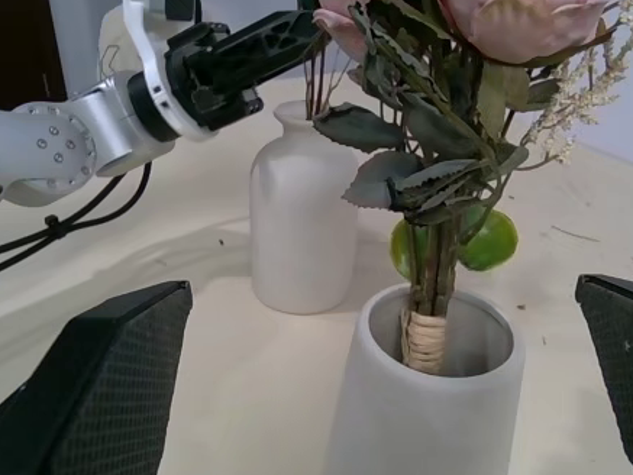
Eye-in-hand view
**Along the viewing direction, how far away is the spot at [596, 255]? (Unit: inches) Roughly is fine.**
19in

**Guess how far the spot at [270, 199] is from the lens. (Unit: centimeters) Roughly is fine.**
37cm

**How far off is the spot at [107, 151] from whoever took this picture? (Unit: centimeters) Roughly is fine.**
36cm

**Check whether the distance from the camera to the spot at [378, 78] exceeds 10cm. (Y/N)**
Y

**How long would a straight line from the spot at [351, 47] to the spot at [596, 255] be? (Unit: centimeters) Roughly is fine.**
40cm

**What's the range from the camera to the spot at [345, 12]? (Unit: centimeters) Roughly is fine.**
18cm

